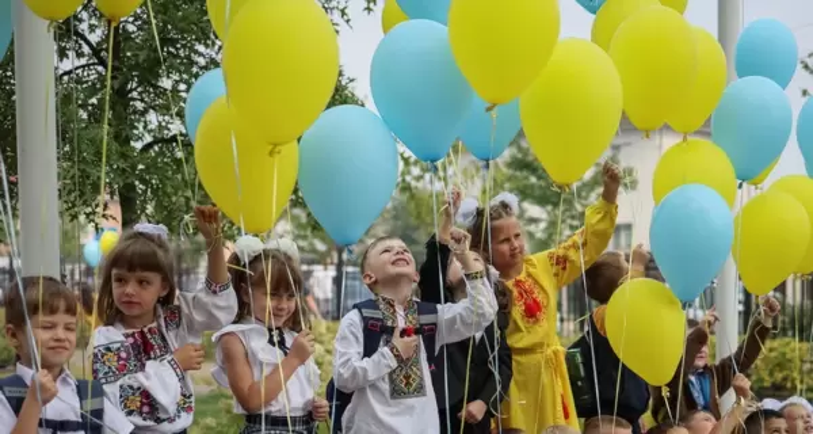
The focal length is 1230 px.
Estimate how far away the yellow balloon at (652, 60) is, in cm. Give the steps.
Edge pixels: (652, 5), (652, 130)
Actual span ≈ 39.4 cm
Span in pixels = 130 - 5 = 125 px
Depth = focal length * actual span / span in pixels = 1230 * 39.4 / 125 = 387.7 cm
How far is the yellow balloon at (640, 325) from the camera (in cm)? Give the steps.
Edge pixels: (650, 278), (650, 385)
Actual span ≈ 35.1 cm
Span in pixels = 385 - 278 = 107 px
Depth = focal length * actual span / span in pixels = 1230 * 35.1 / 107 = 403.5 cm
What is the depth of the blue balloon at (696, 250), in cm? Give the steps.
Edge pixels: (691, 183), (691, 301)
Actual span ≈ 38.7 cm
Span in pixels = 301 - 183 = 118 px
Depth = focal length * actual span / span in pixels = 1230 * 38.7 / 118 = 403.4 cm
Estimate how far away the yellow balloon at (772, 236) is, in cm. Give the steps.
Edge pixels: (767, 190), (767, 293)
Actual span ≈ 37.6 cm
Span in pixels = 293 - 190 = 103 px
Depth = focal length * actual span / span in pixels = 1230 * 37.6 / 103 = 449.0 cm
